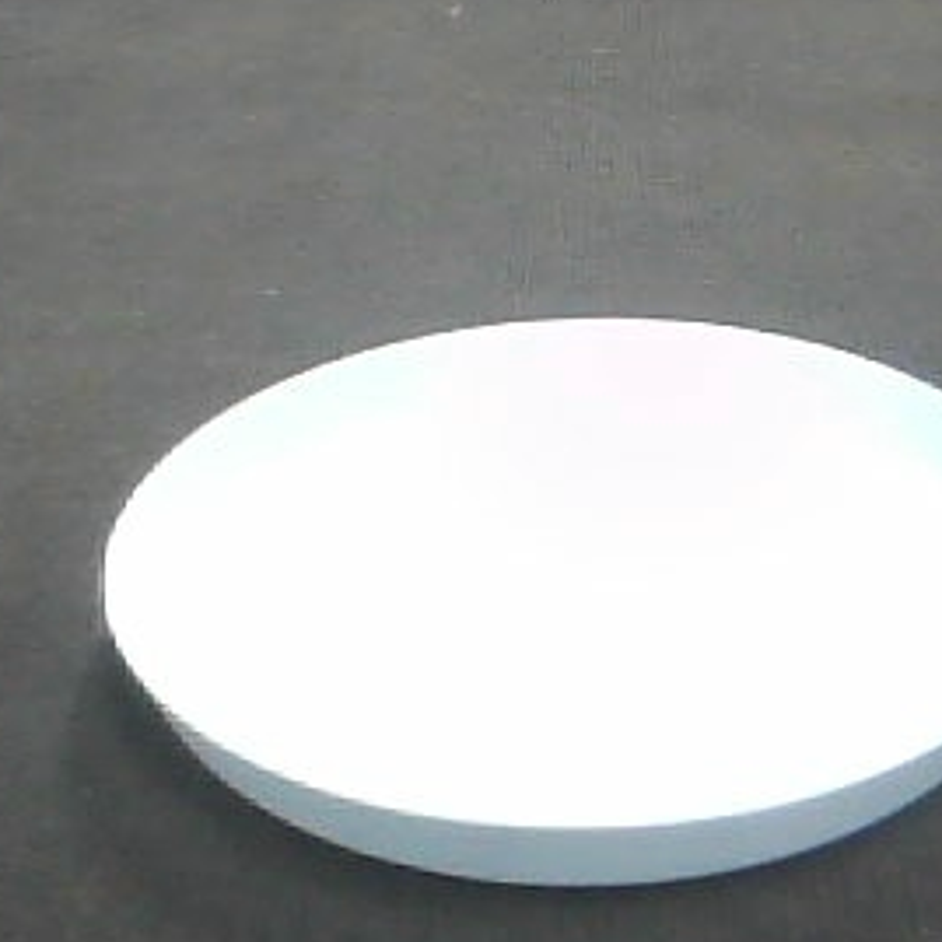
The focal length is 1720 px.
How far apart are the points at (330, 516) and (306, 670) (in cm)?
5.8
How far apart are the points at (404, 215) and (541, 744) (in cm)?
29.3
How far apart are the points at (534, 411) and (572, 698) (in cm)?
11.7
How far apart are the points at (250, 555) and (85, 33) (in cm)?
52.4
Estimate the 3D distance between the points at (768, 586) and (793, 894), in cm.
8.4
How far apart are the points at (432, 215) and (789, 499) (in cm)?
22.3
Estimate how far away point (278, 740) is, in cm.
30.4
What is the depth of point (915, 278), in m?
0.51
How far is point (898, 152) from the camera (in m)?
0.62
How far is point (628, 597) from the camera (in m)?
0.34
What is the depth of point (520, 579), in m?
0.34
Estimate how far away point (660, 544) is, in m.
0.36
